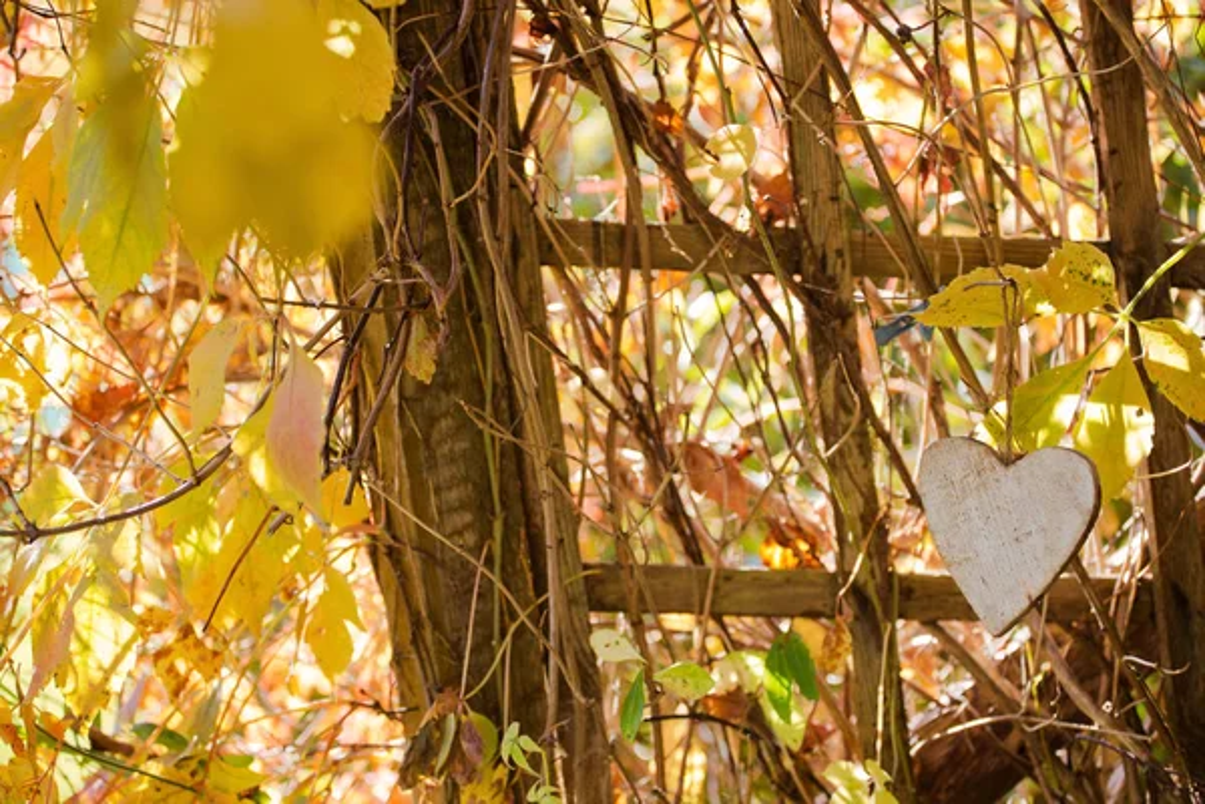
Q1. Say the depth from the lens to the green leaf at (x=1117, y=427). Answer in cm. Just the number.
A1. 121

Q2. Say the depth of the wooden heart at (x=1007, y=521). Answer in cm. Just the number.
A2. 111

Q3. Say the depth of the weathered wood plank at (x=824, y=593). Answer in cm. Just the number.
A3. 152

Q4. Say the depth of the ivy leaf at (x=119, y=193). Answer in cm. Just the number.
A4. 95

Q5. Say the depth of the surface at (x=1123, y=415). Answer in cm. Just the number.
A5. 121

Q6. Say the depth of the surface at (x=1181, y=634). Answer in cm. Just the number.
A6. 155

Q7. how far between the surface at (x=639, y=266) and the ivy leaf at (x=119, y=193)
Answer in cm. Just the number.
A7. 58

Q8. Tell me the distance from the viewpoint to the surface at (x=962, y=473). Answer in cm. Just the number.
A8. 114

